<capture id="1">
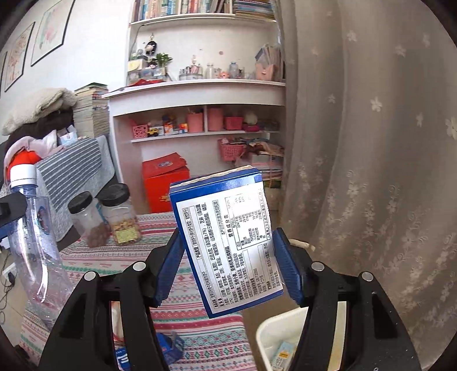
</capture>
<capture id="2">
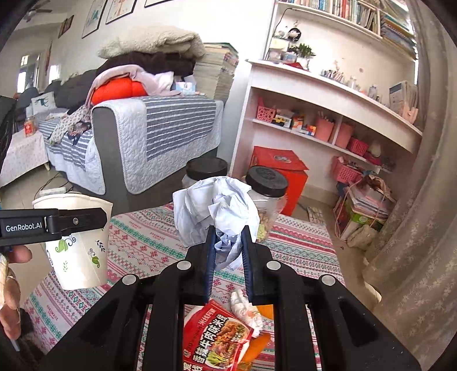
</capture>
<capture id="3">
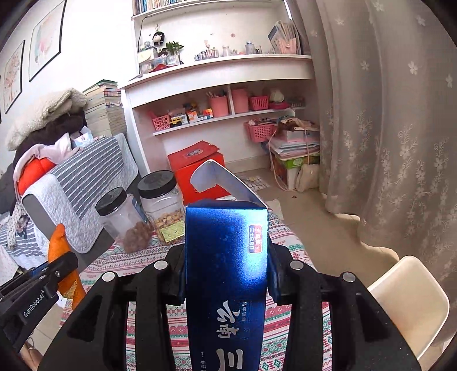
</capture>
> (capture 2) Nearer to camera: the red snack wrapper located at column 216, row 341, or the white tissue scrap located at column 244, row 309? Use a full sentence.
Of the two, the red snack wrapper located at column 216, row 341 and the white tissue scrap located at column 244, row 309, the one nearest the camera is the red snack wrapper.
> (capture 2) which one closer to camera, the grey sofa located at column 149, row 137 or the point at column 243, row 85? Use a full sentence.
When the grey sofa located at column 149, row 137 and the point at column 243, row 85 are compared by distance to the camera, the closer is the grey sofa located at column 149, row 137.
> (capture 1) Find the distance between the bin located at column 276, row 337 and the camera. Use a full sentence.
The estimated depth of the bin located at column 276, row 337 from the camera is 0.264 meters.
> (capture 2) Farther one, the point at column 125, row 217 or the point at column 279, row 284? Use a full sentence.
Ranking the point at column 125, row 217 and the point at column 279, row 284 by depth, the farther comes out as the point at column 125, row 217.
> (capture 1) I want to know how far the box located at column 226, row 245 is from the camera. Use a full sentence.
The box located at column 226, row 245 sits 0.109 meters from the camera.
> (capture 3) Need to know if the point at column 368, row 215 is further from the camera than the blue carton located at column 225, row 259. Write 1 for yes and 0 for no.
1
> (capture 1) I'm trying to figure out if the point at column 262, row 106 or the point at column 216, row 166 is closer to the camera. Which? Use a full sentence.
Looking at the point at column 262, row 106 and the point at column 216, row 166, what sits nearer the lens is the point at column 262, row 106.
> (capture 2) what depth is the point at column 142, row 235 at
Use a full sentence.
Along the camera's viewing axis, the point at column 142, row 235 is 0.374 meters out.
